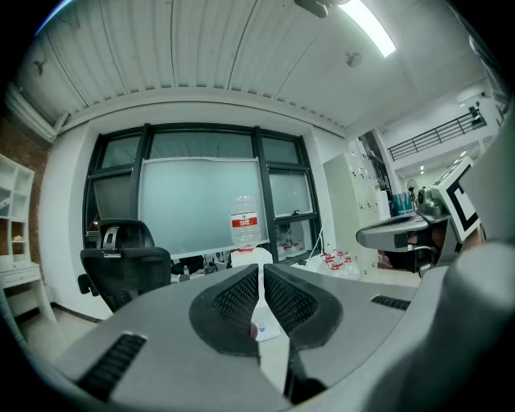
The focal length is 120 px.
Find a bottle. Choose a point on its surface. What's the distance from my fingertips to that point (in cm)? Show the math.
Where the fingertips would meet: at (265, 260), depth ≈ 11.0 cm
Bottle: at (245, 232), depth ≈ 86.7 cm
Ahead = object depth - fingertip depth = 86.7 - 11.0 = 75.7 cm
Right of the fingertips ≈ -9.3 cm
Down from the fingertips ≈ 14.4 cm
Total distance = √(ahead² + right² + down²) = √(75.7² + (-9.3)² + 14.4²) = 77.6 cm
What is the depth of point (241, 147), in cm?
175.6
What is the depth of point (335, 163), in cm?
153.5
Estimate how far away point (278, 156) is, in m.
1.95
